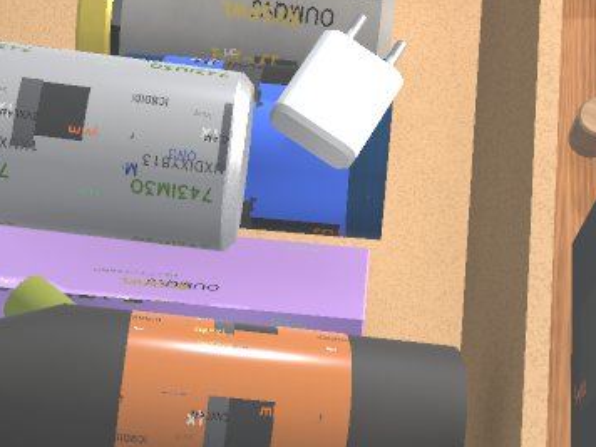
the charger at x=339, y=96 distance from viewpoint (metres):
0.47
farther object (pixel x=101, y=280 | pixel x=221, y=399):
pixel x=101, y=280
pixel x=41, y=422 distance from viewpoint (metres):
0.39
